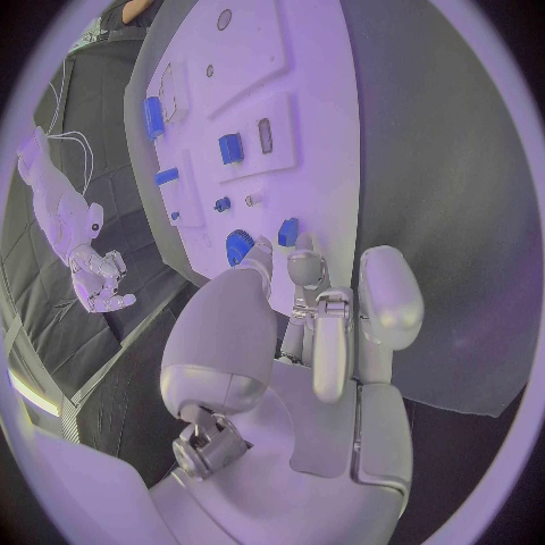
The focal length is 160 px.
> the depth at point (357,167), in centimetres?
~9.4 cm
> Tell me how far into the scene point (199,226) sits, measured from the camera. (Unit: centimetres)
~24.8 cm
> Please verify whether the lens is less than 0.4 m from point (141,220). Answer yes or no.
no
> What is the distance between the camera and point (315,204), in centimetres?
~12.9 cm
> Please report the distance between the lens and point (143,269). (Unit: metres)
~0.956 m
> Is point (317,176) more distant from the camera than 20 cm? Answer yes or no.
no
